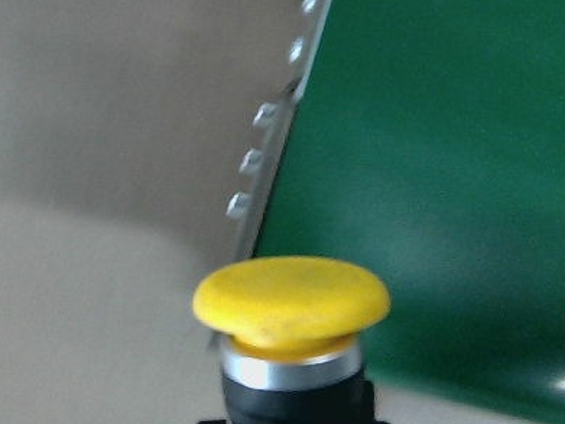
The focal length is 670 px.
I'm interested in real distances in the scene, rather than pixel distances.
**Question:** What's the spatial distance between the spot at <496, 129> and the spot at <151, 303>? Reply in plain English.
**Answer:** Somewhere around 151 mm.

**Question:** What's the spatial distance between the spot at <337, 133> and the spot at <392, 242>? Reply in plain English.
**Answer:** Somewhere around 37 mm.

**Question:** What's the spatial distance between the spot at <158, 356> and the spot at <402, 262>? Reply in plain English.
**Answer:** Somewhere around 123 mm.

**Question:** what depth is the spot at <151, 303> at
Reply in plain English.
**Answer:** About 274 mm.

